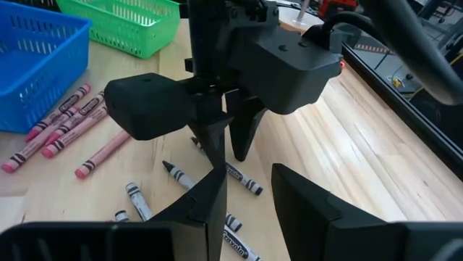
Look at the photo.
(1) Judging by the camera image, is 'the gripper is not to the left of the pinkish-red crayon at (x=52, y=149)' false or true? Return JSON.
Solution: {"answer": "true"}
(2) Which half of the picture (left or right) would you mask so that the pink crayon at (x=89, y=166) disappears? Return JSON.
Solution: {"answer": "left"}
(3) In the camera image, does the pinkish-red crayon at (x=52, y=149) fail to be on the gripper's right? Return JSON.
Solution: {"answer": "yes"}
